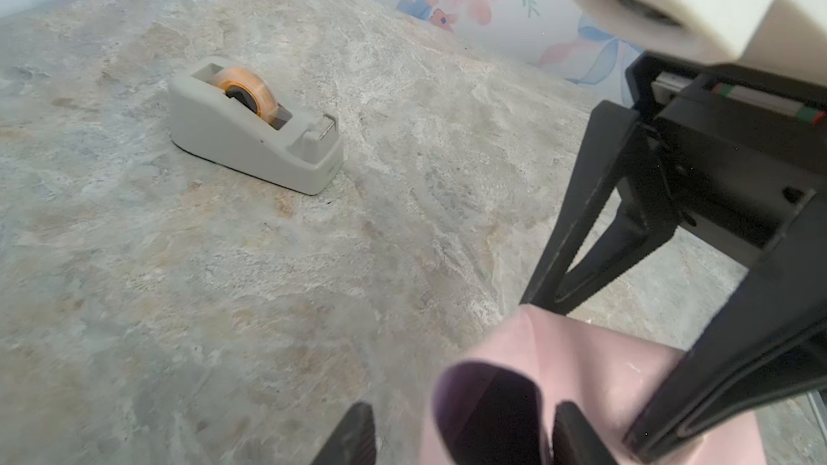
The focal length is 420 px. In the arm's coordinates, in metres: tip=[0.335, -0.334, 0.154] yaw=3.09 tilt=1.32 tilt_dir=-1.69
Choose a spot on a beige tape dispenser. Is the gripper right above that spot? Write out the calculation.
Beige tape dispenser: at (255, 129)
Where the gripper would land: below the image
Offset right in the image ≈ -0.124 m
Offset up in the image ≈ 0.211 m
Image right, in the arm's axes = (cos(yaw), sin(yaw)) = (cos(3.09), sin(3.09)) = (-0.999, 0.052)
Image up, in the arm's axes = (-sin(yaw), cos(yaw)) = (-0.052, -0.999)
Move = offset right × image right + offset up × image up = -0.124 × (-0.999, 0.052) + 0.211 × (-0.052, -0.999) = (0.113, -0.217) m
Target = tip + move = (0.335, -0.334) + (0.113, -0.217) = (0.448, -0.551) m
Length of the move = √(0.113² + (-0.217)²) = 0.245 m
Lined up (within 0.02 m)? 0.245 ≥ 0.02, so no
